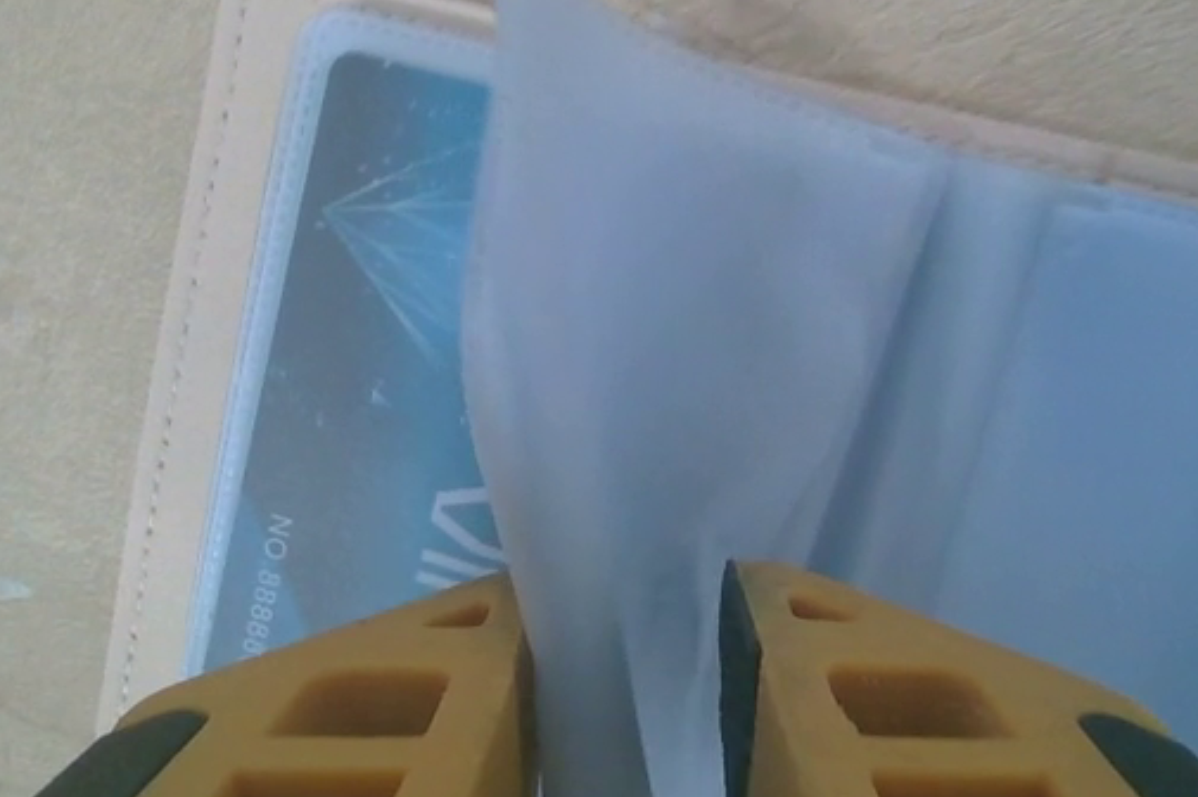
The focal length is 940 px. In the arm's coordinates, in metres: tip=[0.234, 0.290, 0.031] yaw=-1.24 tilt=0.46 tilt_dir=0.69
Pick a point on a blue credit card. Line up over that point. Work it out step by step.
Blue credit card: pixel (371, 349)
Going straight down, the gripper lands at: (654, 581)
Gap right in the image ≈ -0.035 m
Gap up in the image ≈ 0.024 m
Image right, in the arm's axes = (cos(yaw), sin(yaw)) = (cos(-1.24), sin(-1.24)) = (0.325, -0.946)
Image up, in the arm's axes = (-sin(yaw), cos(yaw)) = (0.946, 0.325)
Move = gap right × image right + gap up × image up = -0.035 × (0.325, -0.946) + 0.024 × (0.946, 0.325) = (0.011, 0.041) m
New position = tip + move = (0.234, 0.290) + (0.011, 0.041) = (0.245, 0.331) m
Distance to move = √(0.011² + 0.041²) = 0.042 m
Lined up before moving (within 0.02 m)? 0.042 ≥ 0.02, so no
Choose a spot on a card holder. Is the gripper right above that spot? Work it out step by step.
Card holder: pixel (214, 252)
Going straight down, the gripper lands at: (654, 581)
Gap right in the image ≈ -0.057 m
Gap up in the image ≈ 0.035 m
Image right, in the arm's axes = (cos(yaw), sin(yaw)) = (cos(-1.24), sin(-1.24)) = (0.325, -0.946)
Image up, in the arm's axes = (-sin(yaw), cos(yaw)) = (0.946, 0.325)
Move = gap right × image right + gap up × image up = -0.057 × (0.325, -0.946) + 0.035 × (0.946, 0.325) = (0.015, 0.065) m
New position = tip + move = (0.234, 0.290) + (0.015, 0.065) = (0.249, 0.355) m
Distance to move = √(0.015² + 0.065²) = 0.067 m
Lined up (within 0.02 m)? 0.067 ≥ 0.02, so no
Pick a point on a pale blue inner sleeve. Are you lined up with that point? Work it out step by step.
Pale blue inner sleeve: pixel (665, 328)
Going straight down, the gripper lands at: (654, 581)
Gap right in the image ≈ 0.000 m
Gap up in the image ≈ 0.028 m
Image right, in the arm's axes = (cos(yaw), sin(yaw)) = (cos(-1.24), sin(-1.24)) = (0.325, -0.946)
Image up, in the arm's axes = (-sin(yaw), cos(yaw)) = (0.946, 0.325)
Move = gap right × image right + gap up × image up = 0.000 × (0.325, -0.946) + 0.028 × (0.946, 0.325) = (0.026, 0.009) m
New position = tip + move = (0.234, 0.290) + (0.026, 0.009) = (0.260, 0.299) m
Distance to move = √(0.026² + 0.009²) = 0.028 m
Lined up (within 0.02 m)? 0.028 ≥ 0.02, so no
